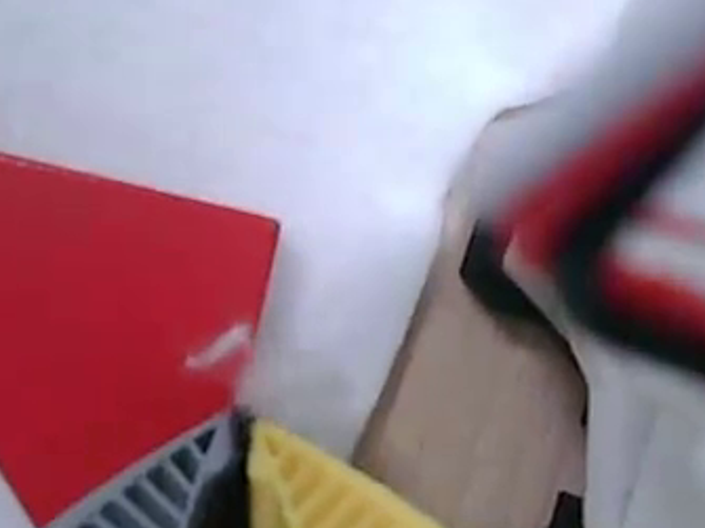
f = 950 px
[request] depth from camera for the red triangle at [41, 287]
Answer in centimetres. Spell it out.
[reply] twelve centimetres
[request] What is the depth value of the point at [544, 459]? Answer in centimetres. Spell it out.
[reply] thirteen centimetres
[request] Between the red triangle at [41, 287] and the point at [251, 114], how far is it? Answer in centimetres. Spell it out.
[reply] four centimetres
